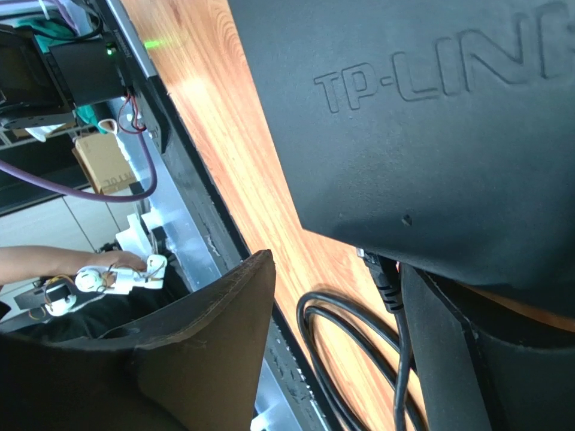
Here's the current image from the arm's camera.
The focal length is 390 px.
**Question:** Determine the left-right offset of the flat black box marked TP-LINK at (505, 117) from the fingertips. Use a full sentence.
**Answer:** In the left-right direction, the flat black box marked TP-LINK at (505, 117) is displaced from the claw by 1.1 inches right.

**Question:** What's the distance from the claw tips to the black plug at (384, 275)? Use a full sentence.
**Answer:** The black plug at (384, 275) lies roughly 0.8 inches from the fingertips.

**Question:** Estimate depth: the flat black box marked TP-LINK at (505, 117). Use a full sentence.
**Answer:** The flat black box marked TP-LINK at (505, 117) is at a depth of 2.6 inches.

